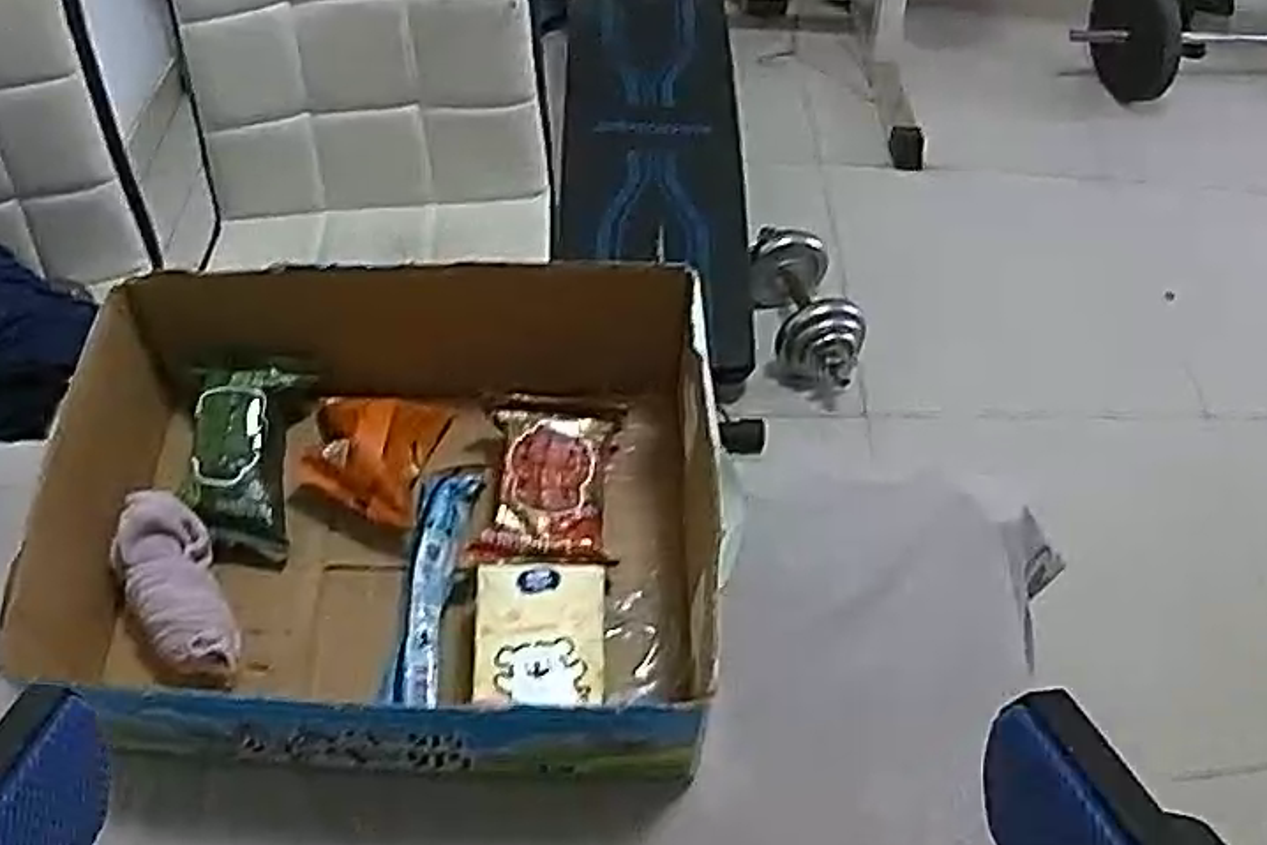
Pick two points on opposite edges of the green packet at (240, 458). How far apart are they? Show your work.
Physical size ≈ 10.5 cm
Opposite edges: (225, 551), (256, 363)
Size in pixels = sqrt((256 - 225)^2 + (551 - 363)^2) = 191 px
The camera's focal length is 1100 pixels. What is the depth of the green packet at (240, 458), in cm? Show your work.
Distance = focal length * physical size / size in pixels = 1100 * 10.5 / 191 = 60.5 cm
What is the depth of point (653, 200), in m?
1.534
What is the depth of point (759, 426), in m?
1.429
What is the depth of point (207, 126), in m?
1.103
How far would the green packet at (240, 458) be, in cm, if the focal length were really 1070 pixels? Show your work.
Distance = focal length * physical size / size in pixels = 1070 * 10.5 / 191 = 58.8 cm
